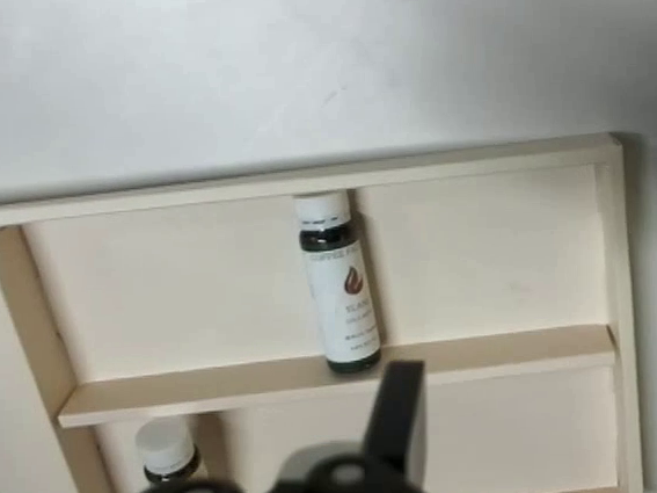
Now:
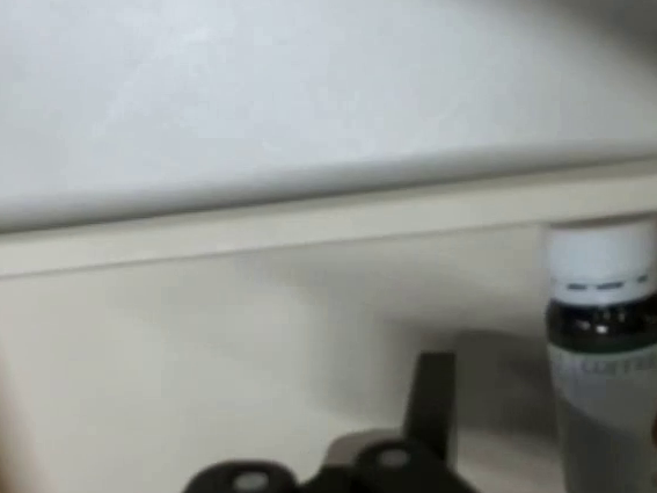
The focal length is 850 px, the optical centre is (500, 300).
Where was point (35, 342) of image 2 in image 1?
[67, 250]
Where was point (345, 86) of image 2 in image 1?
[206, 131]
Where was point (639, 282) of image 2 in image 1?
[333, 220]
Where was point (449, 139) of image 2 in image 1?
[256, 155]
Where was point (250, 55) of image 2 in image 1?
[162, 117]
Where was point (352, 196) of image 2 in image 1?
[211, 181]
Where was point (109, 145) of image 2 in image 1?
[99, 158]
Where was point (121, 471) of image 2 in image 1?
[110, 312]
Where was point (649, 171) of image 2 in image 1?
[337, 171]
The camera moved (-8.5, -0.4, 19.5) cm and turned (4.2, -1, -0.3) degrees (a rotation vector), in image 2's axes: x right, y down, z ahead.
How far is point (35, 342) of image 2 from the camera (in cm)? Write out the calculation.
Match in image 1: (67, 250)
Lens distortion: small
With the camera's turn undone = (67, 250) rotated by (-4.2, 1, 0.3) degrees = (86, 310)
Parallax in x = 86 - 35 = 51 px
Pixels from centre = 86 - 500 = -414 px
Depth = (focal length × move right - pixels from centre × move ahead) / parallax = (850 × (-8.5) - (-414) × 19.5) / 51 = (-7225 - (-8073)) / 51 = 848 / 51 = 16.6 cm
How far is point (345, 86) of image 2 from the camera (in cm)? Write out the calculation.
Match in image 1: (206, 131)
Lens distortion: small
With the camera's turn undone = (206, 131) rotated by (-4.2, 1, 0.3) degrees = (227, 194)
Parallax in x = 227 - 345 = -118 px
Pixels from centre = 227 - 500 = -273 px
Depth = (focal length × move right - pixels from centre × move ahead) / parallax = (850 × (-8.5) - (-273) × 19.5) / (-118) = (-7225 - (-5323.5)) / (-118) = -1901.5 / (-118) = 16.1 cm
